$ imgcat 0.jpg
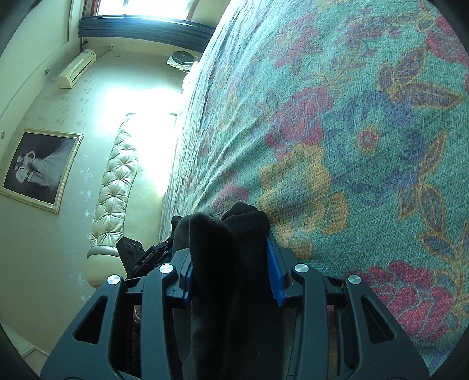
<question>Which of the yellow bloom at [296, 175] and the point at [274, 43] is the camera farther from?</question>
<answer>Comparing how far the yellow bloom at [296, 175] and the point at [274, 43] are from the camera, the farther is the point at [274, 43].</answer>
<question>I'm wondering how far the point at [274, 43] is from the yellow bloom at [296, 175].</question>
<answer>From the yellow bloom at [296, 175] to the point at [274, 43] it is 20.4cm.</answer>
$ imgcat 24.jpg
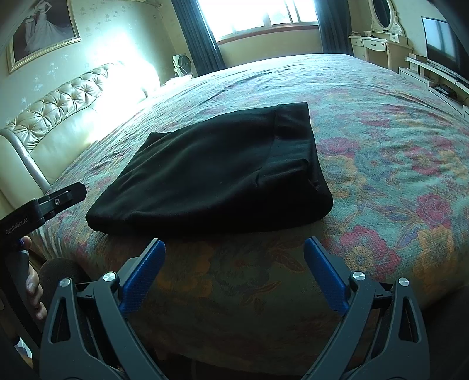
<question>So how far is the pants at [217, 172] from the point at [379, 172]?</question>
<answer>The estimated distance from the point at [379, 172] to the pants at [217, 172] is 21.6cm.</answer>
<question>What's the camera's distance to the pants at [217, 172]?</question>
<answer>The image puts the pants at [217, 172] at a depth of 20.0cm.</answer>
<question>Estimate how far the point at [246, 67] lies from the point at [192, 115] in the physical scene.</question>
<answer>Measured point to point, the point at [192, 115] and the point at [246, 67] are 93.8cm apart.</answer>
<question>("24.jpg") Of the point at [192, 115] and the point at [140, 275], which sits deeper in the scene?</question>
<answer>When the point at [192, 115] and the point at [140, 275] are compared by camera distance, the farther is the point at [192, 115].</answer>
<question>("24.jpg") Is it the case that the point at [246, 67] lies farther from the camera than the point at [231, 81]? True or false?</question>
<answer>True.</answer>
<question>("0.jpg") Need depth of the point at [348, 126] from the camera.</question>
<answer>The point at [348, 126] has a depth from the camera of 9.4cm.</answer>
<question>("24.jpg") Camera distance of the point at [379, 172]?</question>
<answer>The point at [379, 172] sits 18.9cm from the camera.</answer>
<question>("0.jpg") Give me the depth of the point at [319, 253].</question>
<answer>The depth of the point at [319, 253] is 10.3cm.</answer>
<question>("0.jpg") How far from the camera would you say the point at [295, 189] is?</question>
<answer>From the lens, the point at [295, 189] is about 13.4cm away.</answer>
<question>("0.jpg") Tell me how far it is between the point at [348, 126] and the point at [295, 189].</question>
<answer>A string stretched from the point at [348, 126] to the point at [295, 189] would measure 6.2cm.</answer>
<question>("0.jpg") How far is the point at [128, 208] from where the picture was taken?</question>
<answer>In camera coordinates, the point at [128, 208] has a depth of 124.1cm.</answer>
